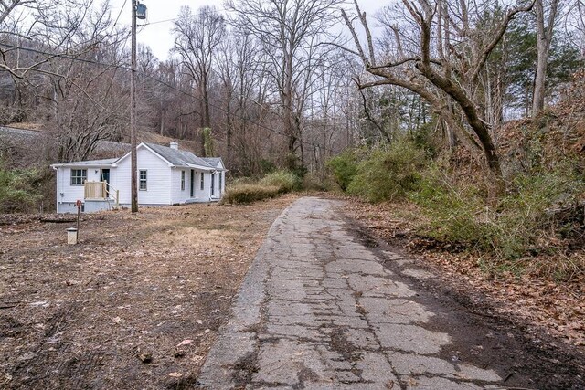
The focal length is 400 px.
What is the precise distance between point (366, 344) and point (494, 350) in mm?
1022

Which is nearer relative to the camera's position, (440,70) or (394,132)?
(440,70)

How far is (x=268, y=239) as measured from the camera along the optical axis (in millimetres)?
8242

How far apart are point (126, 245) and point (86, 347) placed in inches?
185

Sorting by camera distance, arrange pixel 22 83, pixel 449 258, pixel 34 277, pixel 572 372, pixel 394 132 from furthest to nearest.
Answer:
pixel 394 132 > pixel 22 83 > pixel 449 258 > pixel 34 277 > pixel 572 372

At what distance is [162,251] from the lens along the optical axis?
6934mm

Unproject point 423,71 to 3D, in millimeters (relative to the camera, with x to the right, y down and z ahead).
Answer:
(2394, -2252, 7293)

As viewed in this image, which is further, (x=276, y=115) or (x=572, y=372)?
(x=276, y=115)

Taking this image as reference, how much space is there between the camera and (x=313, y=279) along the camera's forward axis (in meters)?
5.24

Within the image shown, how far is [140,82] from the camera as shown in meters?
33.2

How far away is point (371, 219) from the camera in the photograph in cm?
1189

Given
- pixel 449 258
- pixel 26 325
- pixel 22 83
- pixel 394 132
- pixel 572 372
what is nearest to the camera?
pixel 572 372

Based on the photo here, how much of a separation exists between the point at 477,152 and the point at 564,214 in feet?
9.55

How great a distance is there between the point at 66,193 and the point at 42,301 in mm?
22678

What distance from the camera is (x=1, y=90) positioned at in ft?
65.7

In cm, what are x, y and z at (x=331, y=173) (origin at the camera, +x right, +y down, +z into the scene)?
(296, -160, 3042)

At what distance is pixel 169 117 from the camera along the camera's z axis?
52875 mm

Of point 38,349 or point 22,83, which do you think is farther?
point 22,83

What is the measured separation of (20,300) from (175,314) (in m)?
1.61

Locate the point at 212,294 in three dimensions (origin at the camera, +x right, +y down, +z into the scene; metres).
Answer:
(-0.91, 1.13, 4.54)

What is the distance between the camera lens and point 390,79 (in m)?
8.34

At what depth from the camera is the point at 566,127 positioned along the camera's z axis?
8.75m

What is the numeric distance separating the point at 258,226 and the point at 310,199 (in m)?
11.5
